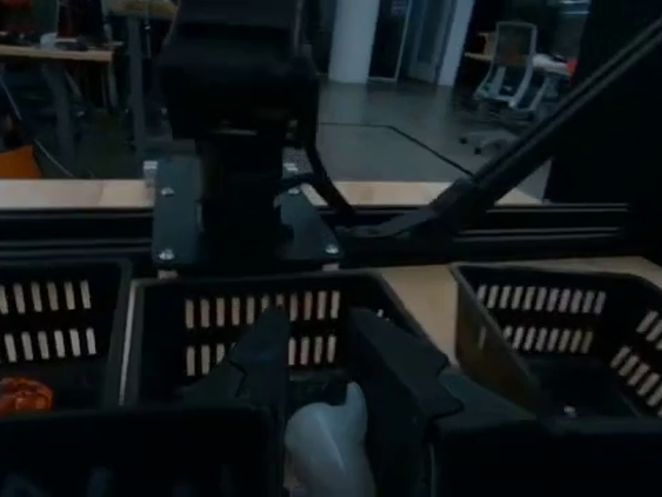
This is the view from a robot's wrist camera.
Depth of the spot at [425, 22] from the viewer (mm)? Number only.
4863
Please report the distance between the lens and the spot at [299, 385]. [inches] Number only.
8.2
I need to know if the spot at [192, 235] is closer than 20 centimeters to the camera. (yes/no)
No.
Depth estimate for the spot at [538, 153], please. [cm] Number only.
32.6
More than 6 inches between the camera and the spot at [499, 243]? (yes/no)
Yes.
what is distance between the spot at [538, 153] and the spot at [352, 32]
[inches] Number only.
192.6
